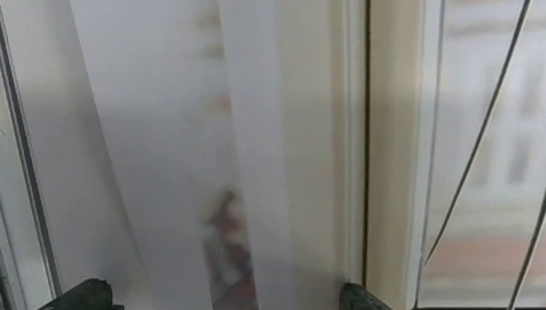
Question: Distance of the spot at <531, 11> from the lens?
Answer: About 4.5 inches.

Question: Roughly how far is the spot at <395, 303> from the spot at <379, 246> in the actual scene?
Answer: About 0.7 inches.

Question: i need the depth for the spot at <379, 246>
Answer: About 5.4 inches.

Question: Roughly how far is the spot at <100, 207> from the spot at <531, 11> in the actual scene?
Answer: About 4.0 inches.

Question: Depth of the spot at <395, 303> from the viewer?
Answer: About 5.7 inches.

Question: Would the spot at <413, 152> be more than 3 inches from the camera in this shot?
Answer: Yes.

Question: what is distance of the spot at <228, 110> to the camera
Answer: About 4.9 inches.

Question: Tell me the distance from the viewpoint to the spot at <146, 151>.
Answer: About 5.1 inches.

